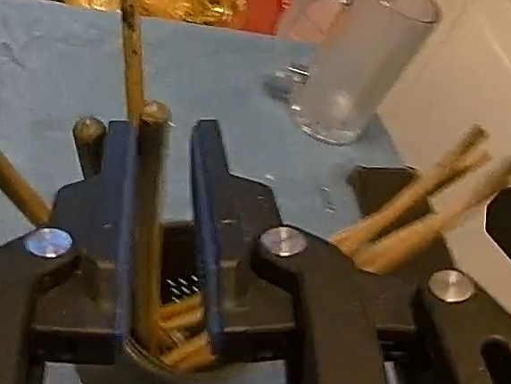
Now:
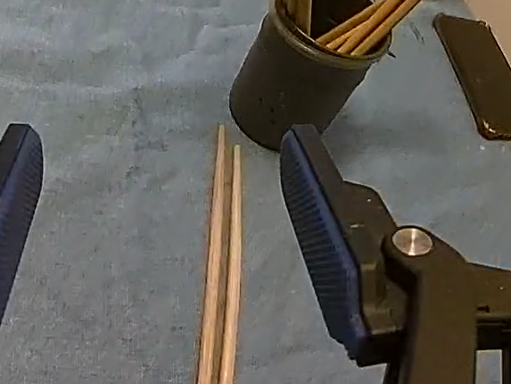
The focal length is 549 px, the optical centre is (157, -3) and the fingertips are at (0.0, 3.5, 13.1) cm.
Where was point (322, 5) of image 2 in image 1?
[174, 267]
